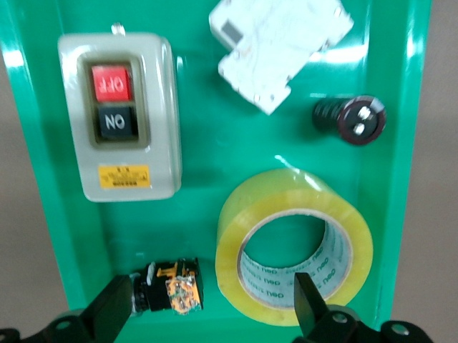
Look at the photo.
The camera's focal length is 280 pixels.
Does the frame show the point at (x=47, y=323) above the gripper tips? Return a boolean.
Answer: False
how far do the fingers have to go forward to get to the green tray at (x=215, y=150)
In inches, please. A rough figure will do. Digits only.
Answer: 2
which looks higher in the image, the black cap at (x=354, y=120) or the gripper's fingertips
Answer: The black cap at (x=354, y=120)
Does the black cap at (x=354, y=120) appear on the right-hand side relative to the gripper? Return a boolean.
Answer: True
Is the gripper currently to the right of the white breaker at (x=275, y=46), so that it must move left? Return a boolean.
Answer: False
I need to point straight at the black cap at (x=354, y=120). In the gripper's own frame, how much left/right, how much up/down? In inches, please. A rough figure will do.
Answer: 3 right / 4 up
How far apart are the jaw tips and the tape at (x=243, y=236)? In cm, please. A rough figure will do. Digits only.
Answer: 4
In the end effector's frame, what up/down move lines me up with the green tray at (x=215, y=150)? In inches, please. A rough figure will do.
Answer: 3 up
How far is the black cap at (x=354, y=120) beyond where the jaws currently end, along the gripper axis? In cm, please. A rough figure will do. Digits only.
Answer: 1
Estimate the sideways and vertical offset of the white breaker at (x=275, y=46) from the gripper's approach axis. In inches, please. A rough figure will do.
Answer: 1 right / 5 up
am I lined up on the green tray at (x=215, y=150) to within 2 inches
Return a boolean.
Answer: False
